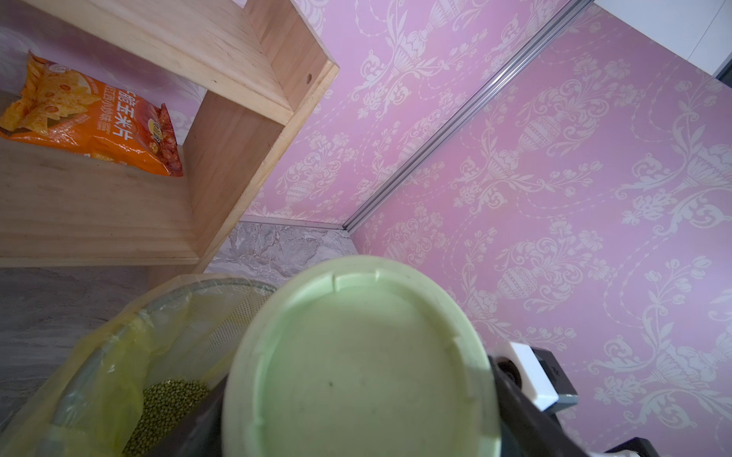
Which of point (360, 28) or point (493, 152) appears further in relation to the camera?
point (493, 152)

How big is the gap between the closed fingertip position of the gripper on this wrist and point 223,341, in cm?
28.8

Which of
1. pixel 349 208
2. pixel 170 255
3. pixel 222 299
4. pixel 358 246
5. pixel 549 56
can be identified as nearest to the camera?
pixel 222 299

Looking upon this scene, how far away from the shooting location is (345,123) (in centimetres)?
64.5

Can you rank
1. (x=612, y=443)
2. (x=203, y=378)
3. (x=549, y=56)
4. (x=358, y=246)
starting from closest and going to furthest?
1. (x=203, y=378)
2. (x=612, y=443)
3. (x=549, y=56)
4. (x=358, y=246)

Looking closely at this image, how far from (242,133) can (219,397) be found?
0.27m

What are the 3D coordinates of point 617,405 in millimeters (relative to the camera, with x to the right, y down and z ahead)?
(579, 387, 584)

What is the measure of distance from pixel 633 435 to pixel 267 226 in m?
0.99

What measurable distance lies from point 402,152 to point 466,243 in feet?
1.13

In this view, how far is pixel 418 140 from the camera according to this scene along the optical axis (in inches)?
33.21

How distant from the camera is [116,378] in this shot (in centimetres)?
19.5

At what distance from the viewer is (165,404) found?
349 millimetres

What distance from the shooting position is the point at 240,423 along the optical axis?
2.60 inches

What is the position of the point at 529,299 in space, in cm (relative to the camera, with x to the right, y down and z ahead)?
(45.2, 19.1, 69.6)

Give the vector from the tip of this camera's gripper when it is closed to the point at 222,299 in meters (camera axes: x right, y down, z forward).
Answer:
(-0.140, 0.019, 0.159)

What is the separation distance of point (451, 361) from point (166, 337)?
0.26m

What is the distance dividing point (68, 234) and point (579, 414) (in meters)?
0.98

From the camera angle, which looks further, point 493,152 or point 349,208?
point 349,208

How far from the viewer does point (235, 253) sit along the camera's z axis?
0.61 m

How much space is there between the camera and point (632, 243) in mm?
586

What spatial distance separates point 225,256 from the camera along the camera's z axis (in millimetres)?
593

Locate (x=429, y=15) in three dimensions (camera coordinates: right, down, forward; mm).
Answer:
(136, -401, 524)

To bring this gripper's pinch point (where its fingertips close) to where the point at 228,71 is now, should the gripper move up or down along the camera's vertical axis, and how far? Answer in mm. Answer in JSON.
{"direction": "up", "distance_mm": 154}

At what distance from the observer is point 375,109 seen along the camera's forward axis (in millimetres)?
655

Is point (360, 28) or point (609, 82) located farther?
point (609, 82)

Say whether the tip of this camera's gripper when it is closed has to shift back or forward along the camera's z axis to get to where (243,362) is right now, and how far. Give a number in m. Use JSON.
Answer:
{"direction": "back", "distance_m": 0.026}

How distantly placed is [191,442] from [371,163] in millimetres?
803
